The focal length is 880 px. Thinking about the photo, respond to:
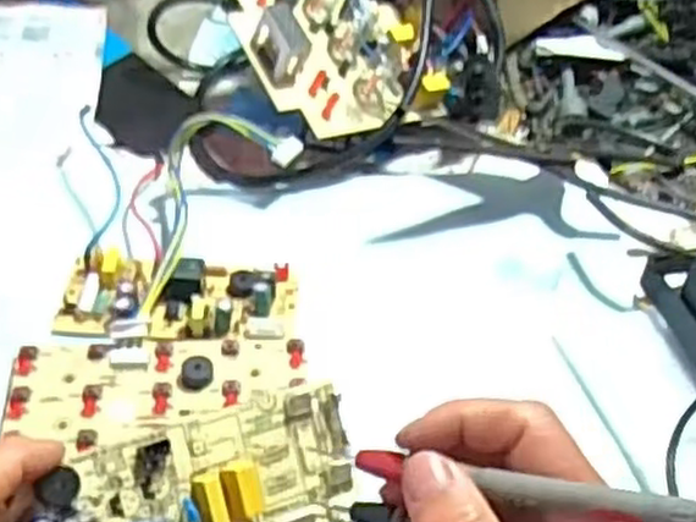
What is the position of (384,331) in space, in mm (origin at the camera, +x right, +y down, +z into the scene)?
(17, 33, 414)

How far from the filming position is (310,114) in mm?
469

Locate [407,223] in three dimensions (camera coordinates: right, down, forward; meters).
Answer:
(0.031, -0.020, 0.466)

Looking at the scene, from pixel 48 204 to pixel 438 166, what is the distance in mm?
216

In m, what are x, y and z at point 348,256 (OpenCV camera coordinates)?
(0.000, -0.002, 0.449)

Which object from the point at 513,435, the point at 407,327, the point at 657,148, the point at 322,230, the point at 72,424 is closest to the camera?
the point at 513,435

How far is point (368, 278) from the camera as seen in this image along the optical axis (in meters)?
0.440

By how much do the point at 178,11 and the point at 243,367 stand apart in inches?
12.09

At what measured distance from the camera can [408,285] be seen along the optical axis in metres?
0.439

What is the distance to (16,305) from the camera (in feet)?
1.353

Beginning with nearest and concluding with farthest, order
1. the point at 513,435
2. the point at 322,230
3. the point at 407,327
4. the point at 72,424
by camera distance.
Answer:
the point at 513,435 < the point at 72,424 < the point at 407,327 < the point at 322,230

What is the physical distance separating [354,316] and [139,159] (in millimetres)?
173

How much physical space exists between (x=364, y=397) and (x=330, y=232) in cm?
10.9

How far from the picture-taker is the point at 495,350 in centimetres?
41.0

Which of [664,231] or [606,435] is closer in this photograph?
[606,435]

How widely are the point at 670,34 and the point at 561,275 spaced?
0.787 ft

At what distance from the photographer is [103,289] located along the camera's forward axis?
1.364 ft

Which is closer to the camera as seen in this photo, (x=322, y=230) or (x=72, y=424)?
(x=72, y=424)

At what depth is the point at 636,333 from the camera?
1.371 feet

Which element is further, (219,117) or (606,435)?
(219,117)

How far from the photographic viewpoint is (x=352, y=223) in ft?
1.534

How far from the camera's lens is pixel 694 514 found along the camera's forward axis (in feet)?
0.788

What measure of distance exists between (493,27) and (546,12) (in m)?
0.073
